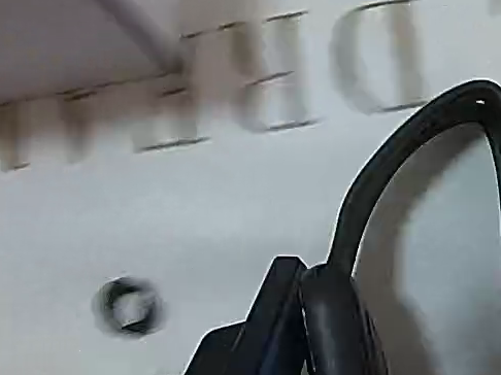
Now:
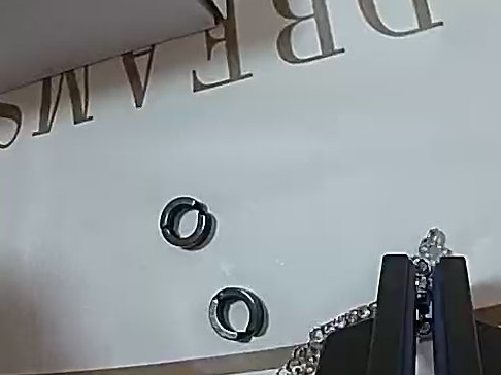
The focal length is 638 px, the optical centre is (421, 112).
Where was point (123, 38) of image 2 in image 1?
[64, 75]
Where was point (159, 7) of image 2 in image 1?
[102, 49]
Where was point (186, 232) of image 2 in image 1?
[126, 316]
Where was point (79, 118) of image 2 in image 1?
[14, 164]
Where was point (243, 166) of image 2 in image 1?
[193, 248]
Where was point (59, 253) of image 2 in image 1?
out of view
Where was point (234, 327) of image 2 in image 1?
out of view
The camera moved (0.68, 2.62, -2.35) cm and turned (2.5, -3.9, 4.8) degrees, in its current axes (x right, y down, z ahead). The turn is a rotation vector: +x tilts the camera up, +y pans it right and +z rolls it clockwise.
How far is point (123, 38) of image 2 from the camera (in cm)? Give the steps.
Match in image 1: (64, 75)
Lens distortion: too large to triangulate
Depth: about 16.9 cm
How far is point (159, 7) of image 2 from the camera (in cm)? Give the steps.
Match in image 1: (102, 49)
Lens distortion: too large to triangulate
Depth: about 15.9 cm
